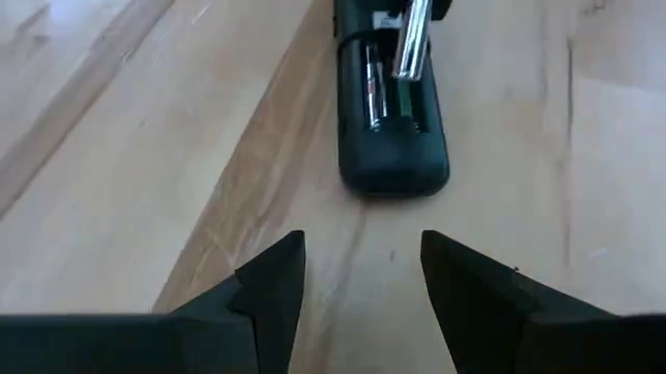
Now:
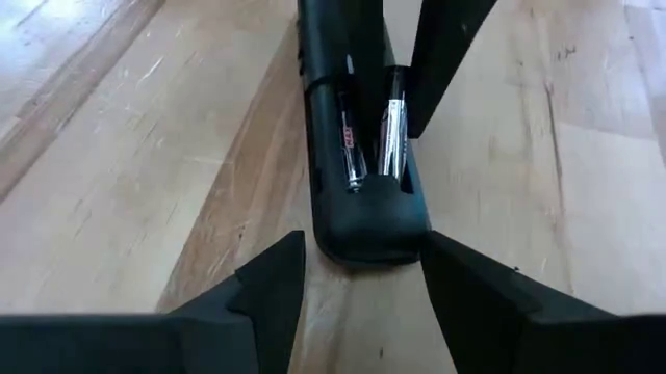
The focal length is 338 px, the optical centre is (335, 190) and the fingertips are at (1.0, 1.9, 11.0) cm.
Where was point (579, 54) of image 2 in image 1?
[607, 10]
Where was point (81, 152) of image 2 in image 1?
[134, 87]
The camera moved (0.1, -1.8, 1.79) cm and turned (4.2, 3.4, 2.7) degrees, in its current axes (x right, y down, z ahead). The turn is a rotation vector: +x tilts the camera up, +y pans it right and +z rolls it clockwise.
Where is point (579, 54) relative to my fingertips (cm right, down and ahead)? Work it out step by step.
In image 1: (607, 10)
Lens distortion: small
With the camera's turn undone = (607, 10) rotated by (-4.2, -3.4, -2.7) degrees = (559, 36)
Disparity in x = 559 − 579 = -20 px
Pixels from centre = 559 − 335 = 224 px
Depth = (focal length × move right − pixels from centre × move ahead) ÷ disparity = (338 × 0.1 − 224 × 1.79) ÷ (-20) = (33.8 − 400.96) ÷ (-20) = -367.16 ÷ (-20) = 18.4 cm
Right of the camera ≈ 13.5 cm
Down from the camera ≈ -7.5 cm
From the fingertips = (right, down, depth) − fingertips = (13.5, -7.5, 18.4) − (1.0, 1.9, 11.0) = (12.5, -9.4, 7.4) cm
Would closing now pinch that exact spot? no
